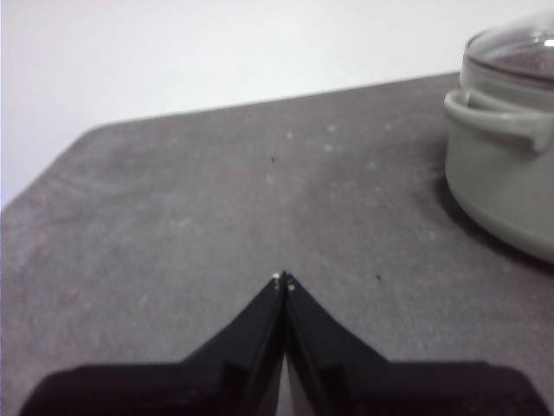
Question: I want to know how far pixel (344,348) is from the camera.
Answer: 8.4 cm.

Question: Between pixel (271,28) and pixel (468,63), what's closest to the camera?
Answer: Pixel (468,63).

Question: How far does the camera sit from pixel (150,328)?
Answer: 29.2 cm.

